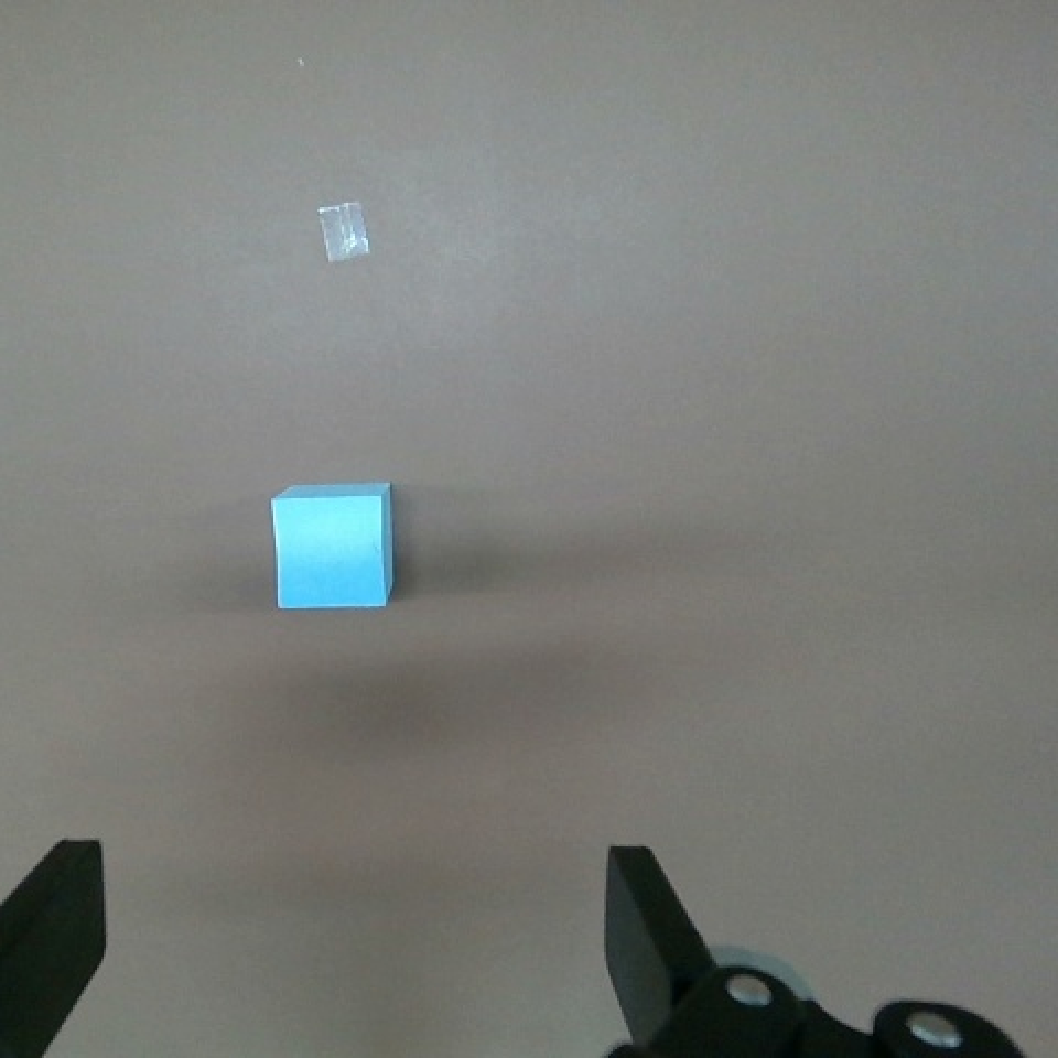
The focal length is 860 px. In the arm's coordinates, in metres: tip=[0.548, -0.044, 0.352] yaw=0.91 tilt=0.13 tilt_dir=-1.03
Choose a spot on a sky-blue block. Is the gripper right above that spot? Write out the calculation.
Sky-blue block: pixel (333, 547)
Spot straight below the gripper: (422, 516)
Gap right in the picture ≈ -0.046 m
Gap up in the picture ≈ -0.004 m
Picture right, in the arm's axes = (cos(yaw), sin(yaw)) = (cos(0.91), sin(0.91)) = (0.614, 0.790)
Picture up, in the arm's axes = (-sin(yaw), cos(yaw)) = (-0.790, 0.614)
Move = gap right · picture right + gap up · picture up = -0.046 · (0.614, 0.790) + (-0.004) · (-0.790, 0.614) = (-0.025, -0.039) m
Goal = tip + move = (0.548, -0.044) + (-0.025, -0.039) = (0.523, -0.083) m
Distance to move = √((-0.025)² + (-0.039)²) = 0.046 m
Lined up (within 0.02 m)? 0.046 ≥ 0.02, so no
